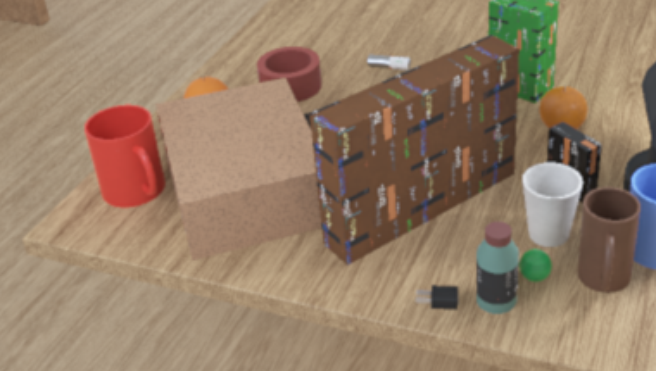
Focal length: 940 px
(1) When you look at this picture and think about how far things are from the camera, which would you say is nearer, the mug seen at (608, 238) or the box seen at (575, 154)?
Solution: It's the mug.
(2) Judge whether the ball seen at (536, 264) lies more than 2 meters away from the camera.
Solution: No
(3) Please tell me the depth of point (330, 90) as seen from the camera. [m]
Solution: Its depth is about 1.53 meters.
(4) Give the depth of point (368, 166) relative to the camera. [m]
Solution: Depth: 1.13 meters.
(5) Which is nearer to the camera, would you say: point (223, 152) or point (25, 209)?
Solution: Going with point (223, 152).
(6) Tell me by how much point (320, 99) is farther from the camera than point (501, 150). [m]
Solution: Around 0.24 meters, I think.
(7) Guess how far point (308, 199) is from the lens. [m]
Solution: 1.22 meters.
(8) Let me check the distance from the ball seen at (536, 264) to the mug seen at (608, 238). [m]
Solution: Estimated: 0.10 meters.
